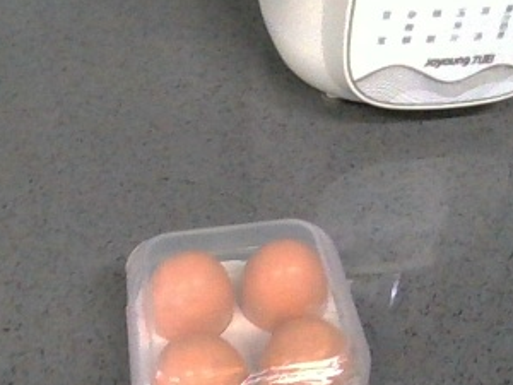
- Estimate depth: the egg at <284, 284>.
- 30.5 cm
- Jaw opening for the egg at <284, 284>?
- 3.8 cm
